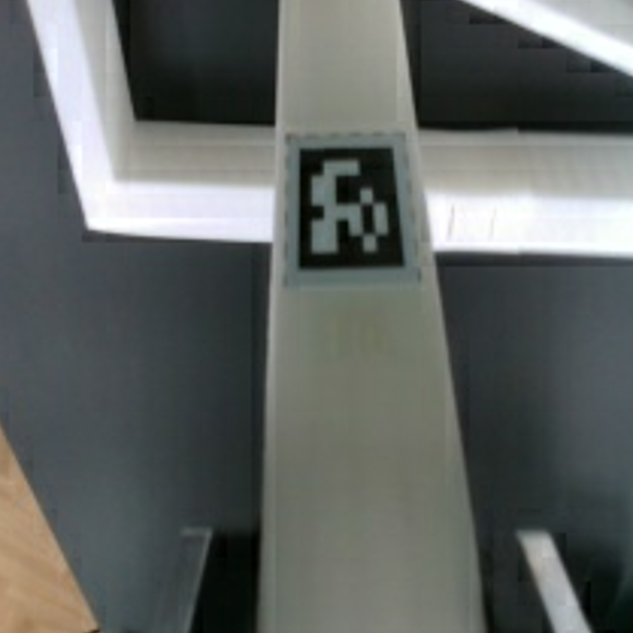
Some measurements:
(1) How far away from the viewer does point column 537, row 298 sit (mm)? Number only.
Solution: 294
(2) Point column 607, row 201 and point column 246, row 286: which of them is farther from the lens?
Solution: point column 246, row 286
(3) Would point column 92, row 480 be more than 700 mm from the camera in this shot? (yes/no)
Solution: No.
